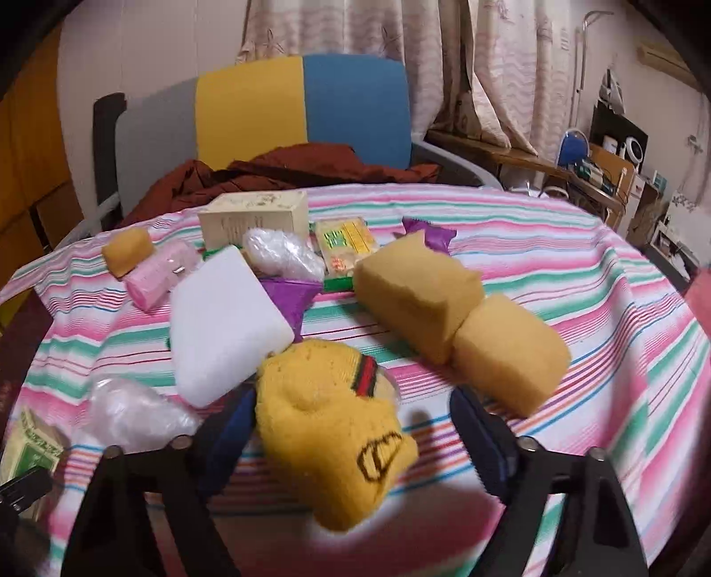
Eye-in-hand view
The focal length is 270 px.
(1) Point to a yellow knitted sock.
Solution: [330, 421]
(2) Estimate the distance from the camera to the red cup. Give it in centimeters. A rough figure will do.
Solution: not in the image
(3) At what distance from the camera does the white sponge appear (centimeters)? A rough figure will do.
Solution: 12cm
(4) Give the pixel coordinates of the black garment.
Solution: not in frame
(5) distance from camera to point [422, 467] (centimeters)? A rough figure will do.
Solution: 11cm
